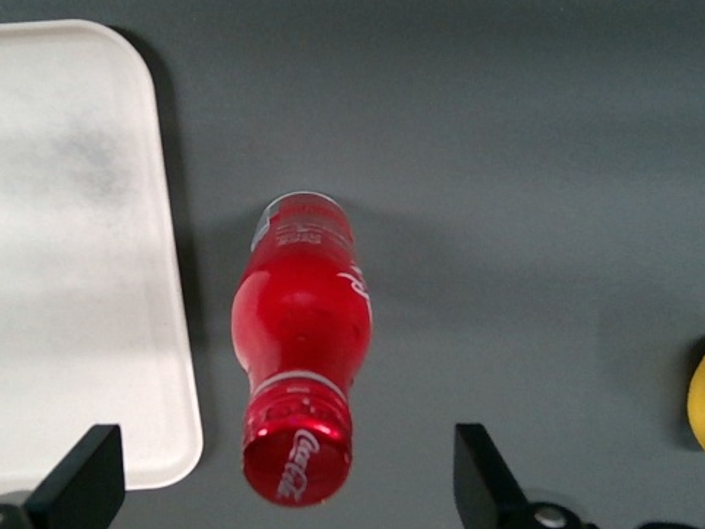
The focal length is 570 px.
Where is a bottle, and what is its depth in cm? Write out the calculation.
Position in the image: (302, 314)
Endpoints: (235, 349), (365, 349)
Apparent size = 365 - 235 = 130 px
Real size ≈ 4.2 cm
Depth = focal length · real size / apparent size = 570 · 4.2 / 130 = 18.4 cm
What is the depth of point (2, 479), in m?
0.345
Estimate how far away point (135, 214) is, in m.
0.299
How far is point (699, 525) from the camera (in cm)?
38.1
